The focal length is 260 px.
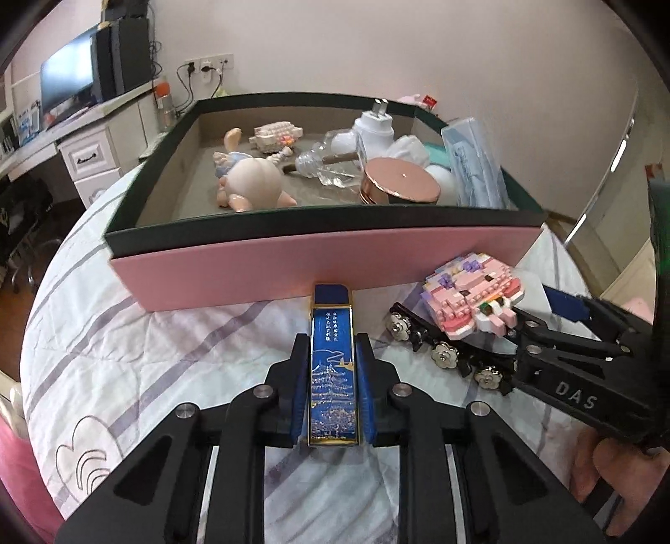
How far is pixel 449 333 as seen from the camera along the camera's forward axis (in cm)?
11.1

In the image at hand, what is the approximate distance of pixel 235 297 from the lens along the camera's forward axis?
129 mm

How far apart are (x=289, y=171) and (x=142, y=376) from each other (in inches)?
7.64

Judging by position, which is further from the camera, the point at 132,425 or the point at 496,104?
the point at 496,104

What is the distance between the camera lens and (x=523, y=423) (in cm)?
10.0

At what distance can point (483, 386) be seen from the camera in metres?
0.116

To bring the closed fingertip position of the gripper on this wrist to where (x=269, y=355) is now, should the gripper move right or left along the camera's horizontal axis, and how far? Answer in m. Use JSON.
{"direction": "left", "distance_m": 0.029}

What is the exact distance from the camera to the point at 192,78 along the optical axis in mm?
850

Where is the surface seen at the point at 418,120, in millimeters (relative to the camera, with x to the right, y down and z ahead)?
(118, -206, 282)

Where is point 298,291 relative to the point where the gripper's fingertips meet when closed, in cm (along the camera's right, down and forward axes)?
(-1.6, -2.6, 0.7)

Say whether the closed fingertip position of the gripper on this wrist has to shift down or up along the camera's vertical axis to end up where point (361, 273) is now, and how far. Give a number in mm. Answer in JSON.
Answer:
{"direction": "up", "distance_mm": 36}

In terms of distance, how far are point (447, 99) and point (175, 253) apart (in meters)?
1.585

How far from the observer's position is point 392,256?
132 mm

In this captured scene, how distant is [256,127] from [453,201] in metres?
0.230

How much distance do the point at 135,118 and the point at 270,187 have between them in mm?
1111

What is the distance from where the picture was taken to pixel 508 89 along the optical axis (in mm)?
980

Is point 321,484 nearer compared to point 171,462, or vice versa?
point 171,462

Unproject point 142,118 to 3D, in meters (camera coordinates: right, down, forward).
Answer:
(-0.809, -0.682, 0.738)

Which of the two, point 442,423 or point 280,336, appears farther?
point 280,336

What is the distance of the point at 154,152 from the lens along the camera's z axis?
5.19 inches

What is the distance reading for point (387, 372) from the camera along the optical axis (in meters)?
0.088

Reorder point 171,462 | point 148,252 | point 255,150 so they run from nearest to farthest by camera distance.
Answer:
point 171,462
point 148,252
point 255,150

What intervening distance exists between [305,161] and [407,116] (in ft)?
0.634

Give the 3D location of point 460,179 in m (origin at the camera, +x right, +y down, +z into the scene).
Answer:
(0.101, -0.073, 0.169)

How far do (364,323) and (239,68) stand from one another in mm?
1336

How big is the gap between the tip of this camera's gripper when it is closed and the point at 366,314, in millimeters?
27

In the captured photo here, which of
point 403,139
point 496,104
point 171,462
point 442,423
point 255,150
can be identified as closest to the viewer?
point 171,462
